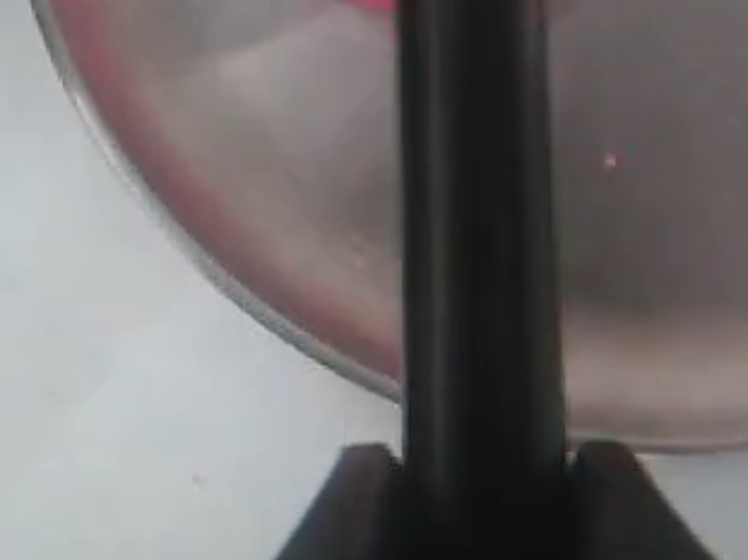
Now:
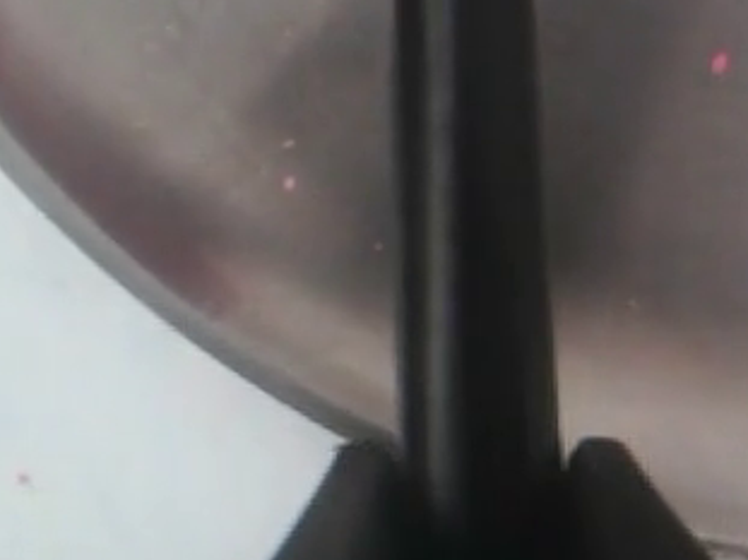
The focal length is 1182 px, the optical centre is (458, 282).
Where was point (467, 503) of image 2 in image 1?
on the gripper
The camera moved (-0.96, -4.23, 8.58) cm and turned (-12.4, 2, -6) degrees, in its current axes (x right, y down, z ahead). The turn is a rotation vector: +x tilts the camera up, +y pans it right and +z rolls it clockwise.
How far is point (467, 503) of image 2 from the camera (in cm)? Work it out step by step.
Match in image 1: it moves with the camera, so can't triangulate
Estimated depth ≈ 10.5 cm
